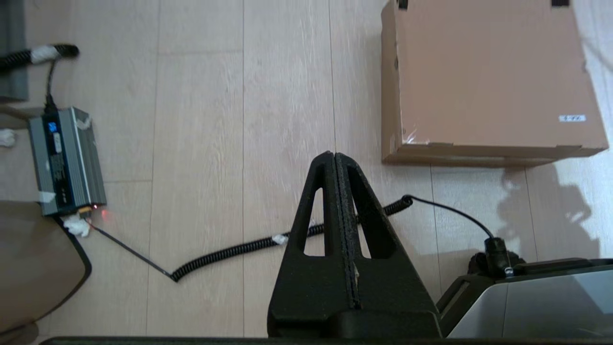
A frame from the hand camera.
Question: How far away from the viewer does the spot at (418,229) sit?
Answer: about 0.657 metres

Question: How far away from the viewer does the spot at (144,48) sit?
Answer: about 0.728 metres

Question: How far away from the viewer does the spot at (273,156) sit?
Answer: about 0.687 metres

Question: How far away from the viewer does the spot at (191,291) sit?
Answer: about 0.652 metres

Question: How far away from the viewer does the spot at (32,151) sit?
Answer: about 0.652 metres

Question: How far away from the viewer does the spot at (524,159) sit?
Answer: about 0.582 metres

